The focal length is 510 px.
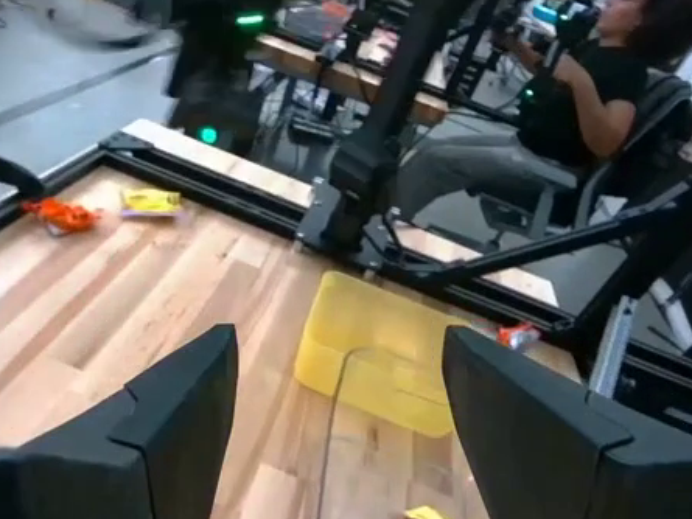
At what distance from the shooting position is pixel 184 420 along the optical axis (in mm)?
68

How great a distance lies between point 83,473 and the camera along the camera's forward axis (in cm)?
4.1

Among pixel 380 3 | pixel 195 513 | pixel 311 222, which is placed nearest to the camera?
pixel 195 513

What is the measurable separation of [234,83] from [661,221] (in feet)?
1.702

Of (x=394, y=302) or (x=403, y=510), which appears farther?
(x=394, y=302)

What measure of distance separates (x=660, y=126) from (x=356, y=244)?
71.24 inches

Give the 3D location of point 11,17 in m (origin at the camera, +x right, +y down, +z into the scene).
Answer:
(-2.392, -1.735, 3.383)

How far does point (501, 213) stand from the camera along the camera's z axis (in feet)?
7.267

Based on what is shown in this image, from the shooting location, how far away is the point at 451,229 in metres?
2.502

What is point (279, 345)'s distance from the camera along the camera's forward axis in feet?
1.807

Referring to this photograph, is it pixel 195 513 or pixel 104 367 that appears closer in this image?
pixel 195 513

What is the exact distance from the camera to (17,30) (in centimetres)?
325.3

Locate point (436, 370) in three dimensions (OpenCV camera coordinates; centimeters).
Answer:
(10.5, 13.1, 60.5)

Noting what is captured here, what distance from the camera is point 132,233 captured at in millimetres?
612

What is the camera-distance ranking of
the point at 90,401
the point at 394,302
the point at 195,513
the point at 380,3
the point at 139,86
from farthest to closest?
the point at 139,86 > the point at 380,3 > the point at 394,302 > the point at 90,401 > the point at 195,513

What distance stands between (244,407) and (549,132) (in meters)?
1.846

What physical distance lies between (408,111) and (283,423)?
392mm

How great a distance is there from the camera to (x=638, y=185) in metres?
2.129

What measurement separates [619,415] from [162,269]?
1.865 ft

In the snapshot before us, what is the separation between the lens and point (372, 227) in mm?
751

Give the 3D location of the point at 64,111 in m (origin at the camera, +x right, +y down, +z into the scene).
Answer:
(-1.532, -0.810, 2.606)

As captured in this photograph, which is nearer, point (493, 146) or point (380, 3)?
point (380, 3)

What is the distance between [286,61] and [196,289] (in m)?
1.283
